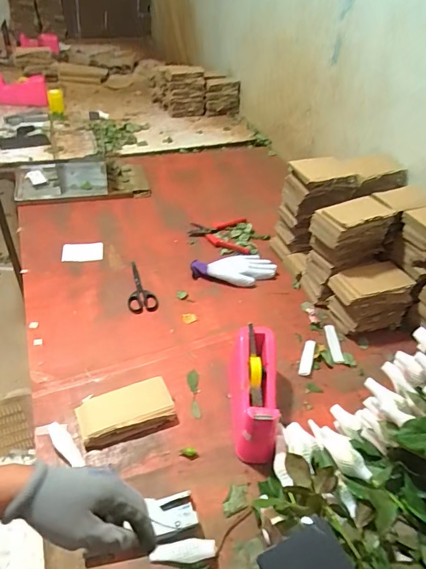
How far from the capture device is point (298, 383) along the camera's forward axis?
0.78 metres

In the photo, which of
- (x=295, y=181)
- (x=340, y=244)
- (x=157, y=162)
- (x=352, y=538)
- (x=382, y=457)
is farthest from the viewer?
(x=157, y=162)

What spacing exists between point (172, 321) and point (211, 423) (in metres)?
0.25

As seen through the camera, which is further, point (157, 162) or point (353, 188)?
point (157, 162)

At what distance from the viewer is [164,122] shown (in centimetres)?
165.7

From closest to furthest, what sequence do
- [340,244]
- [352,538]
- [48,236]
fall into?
[352,538], [340,244], [48,236]

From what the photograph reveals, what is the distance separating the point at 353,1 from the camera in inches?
42.80

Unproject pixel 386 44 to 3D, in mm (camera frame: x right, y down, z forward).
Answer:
(442, -608, 1031)

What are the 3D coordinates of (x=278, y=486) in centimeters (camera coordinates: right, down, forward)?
(10.0, 30.8, 62.0)

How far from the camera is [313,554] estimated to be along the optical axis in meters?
0.40

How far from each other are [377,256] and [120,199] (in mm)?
715

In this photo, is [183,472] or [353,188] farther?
[353,188]

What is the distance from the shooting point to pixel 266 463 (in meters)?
0.65

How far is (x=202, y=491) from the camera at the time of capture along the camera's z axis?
0.62 m

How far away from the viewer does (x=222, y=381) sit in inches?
30.38

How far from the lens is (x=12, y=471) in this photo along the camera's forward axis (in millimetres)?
392

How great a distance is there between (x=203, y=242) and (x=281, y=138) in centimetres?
67.7

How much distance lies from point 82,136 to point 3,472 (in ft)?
4.33

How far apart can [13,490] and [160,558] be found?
0.26 m

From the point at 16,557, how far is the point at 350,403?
0.96 m

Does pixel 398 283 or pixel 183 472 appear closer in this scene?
pixel 183 472

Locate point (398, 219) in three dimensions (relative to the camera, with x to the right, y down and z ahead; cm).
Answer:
(40.0, -14.0, 87.2)

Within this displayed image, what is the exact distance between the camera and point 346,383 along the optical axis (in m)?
0.80
